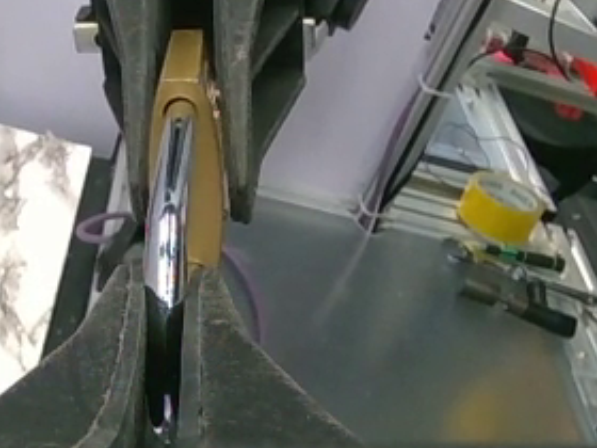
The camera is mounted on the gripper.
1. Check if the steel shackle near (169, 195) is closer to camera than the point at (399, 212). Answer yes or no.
yes
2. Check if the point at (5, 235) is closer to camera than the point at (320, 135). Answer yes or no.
yes
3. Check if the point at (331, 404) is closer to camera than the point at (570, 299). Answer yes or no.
yes
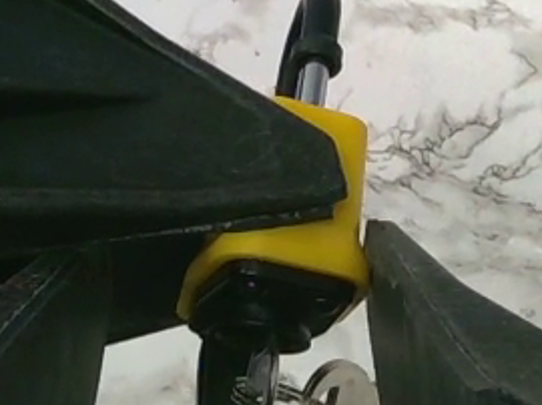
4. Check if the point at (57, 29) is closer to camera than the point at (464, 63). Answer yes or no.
yes
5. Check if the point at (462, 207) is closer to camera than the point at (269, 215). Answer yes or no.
no
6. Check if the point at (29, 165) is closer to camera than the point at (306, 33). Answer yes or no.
yes
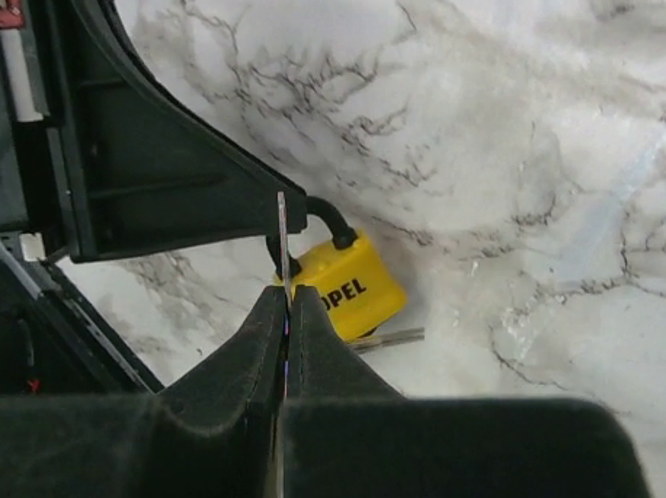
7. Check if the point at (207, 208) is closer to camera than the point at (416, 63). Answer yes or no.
yes
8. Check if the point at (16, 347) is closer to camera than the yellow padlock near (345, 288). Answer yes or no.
no
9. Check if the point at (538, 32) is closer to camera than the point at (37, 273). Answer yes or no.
yes
